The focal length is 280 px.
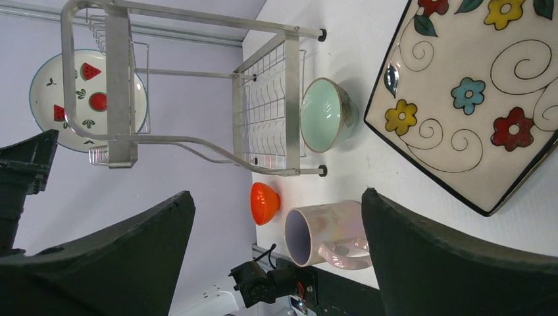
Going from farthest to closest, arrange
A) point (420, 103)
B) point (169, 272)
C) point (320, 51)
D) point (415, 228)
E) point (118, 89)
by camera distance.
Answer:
point (320, 51), point (118, 89), point (420, 103), point (169, 272), point (415, 228)

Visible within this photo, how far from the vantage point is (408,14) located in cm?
34.3

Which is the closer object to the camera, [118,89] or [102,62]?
[118,89]

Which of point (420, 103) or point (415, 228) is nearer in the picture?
point (415, 228)

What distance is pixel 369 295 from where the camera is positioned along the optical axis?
45.0cm

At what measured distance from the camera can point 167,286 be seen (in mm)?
112

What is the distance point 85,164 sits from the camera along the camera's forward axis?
31.39 inches

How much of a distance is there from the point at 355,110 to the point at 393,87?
0.239 ft

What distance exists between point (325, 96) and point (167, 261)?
1.325 ft

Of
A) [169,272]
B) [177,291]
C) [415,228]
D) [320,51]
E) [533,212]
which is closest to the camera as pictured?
[415,228]

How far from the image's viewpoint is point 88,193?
0.794m

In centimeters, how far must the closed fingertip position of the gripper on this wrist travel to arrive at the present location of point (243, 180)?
84.3

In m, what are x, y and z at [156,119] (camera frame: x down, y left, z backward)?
(-0.129, 0.387, -0.888)

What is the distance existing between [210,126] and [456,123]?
782mm

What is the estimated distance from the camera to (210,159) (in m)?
0.856

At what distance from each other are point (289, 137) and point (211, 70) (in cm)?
59.1

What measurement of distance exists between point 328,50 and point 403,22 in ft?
0.643

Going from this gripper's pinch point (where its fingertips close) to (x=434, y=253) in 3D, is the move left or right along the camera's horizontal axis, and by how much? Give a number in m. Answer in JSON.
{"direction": "right", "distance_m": 0.045}

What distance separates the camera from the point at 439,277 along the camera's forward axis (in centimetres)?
7.7

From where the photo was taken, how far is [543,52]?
0.235 m

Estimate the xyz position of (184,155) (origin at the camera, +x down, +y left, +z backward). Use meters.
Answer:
(-0.018, 0.305, -0.912)

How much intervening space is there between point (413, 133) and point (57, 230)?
894 millimetres

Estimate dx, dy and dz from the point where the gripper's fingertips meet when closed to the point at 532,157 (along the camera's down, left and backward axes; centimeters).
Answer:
(-2.0, -21.6, -8.9)

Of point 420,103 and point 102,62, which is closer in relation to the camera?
point 420,103

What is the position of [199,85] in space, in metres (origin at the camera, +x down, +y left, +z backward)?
(-0.254, 0.269, -0.956)

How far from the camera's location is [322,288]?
57.7 centimetres

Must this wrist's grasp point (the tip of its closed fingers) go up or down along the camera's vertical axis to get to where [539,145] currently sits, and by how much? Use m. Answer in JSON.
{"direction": "up", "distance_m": 0.030}
